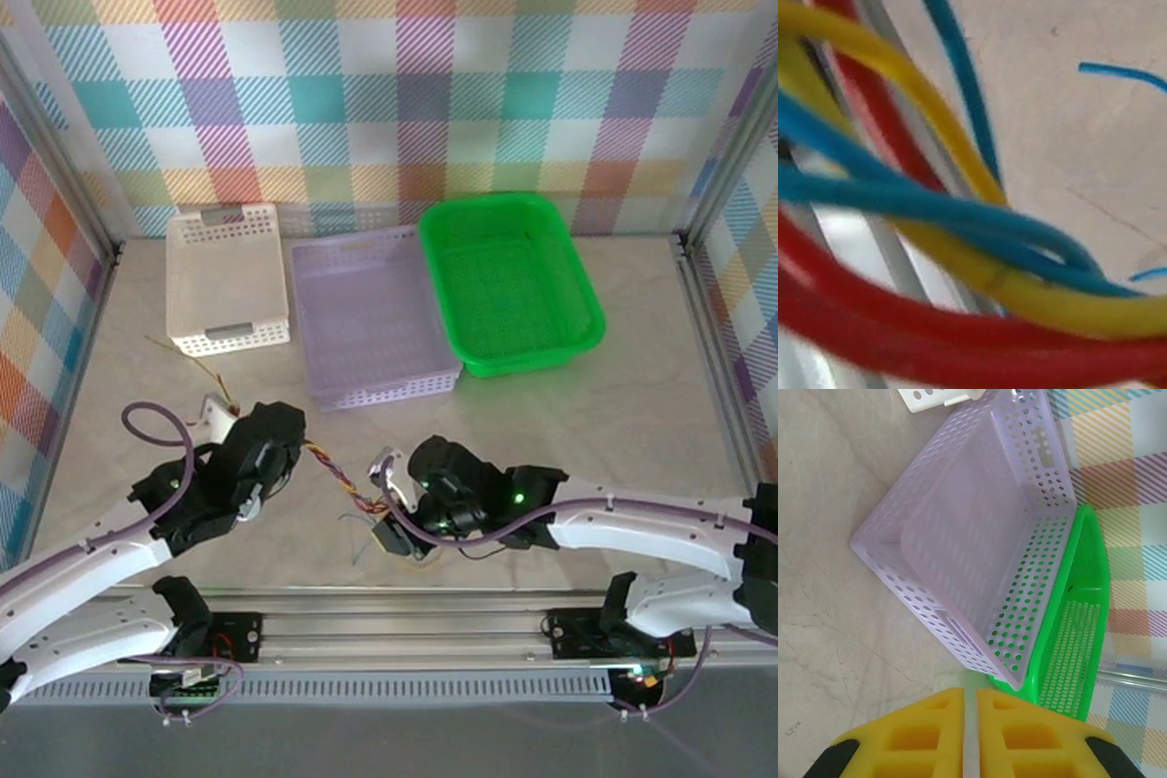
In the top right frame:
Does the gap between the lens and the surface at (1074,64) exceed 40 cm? nope
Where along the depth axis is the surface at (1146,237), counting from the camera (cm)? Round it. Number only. 21
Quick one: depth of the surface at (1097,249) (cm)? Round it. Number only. 22
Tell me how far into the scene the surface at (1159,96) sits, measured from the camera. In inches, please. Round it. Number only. 9
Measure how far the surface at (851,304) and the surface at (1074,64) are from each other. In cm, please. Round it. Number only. 19
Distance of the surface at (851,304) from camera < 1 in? nope
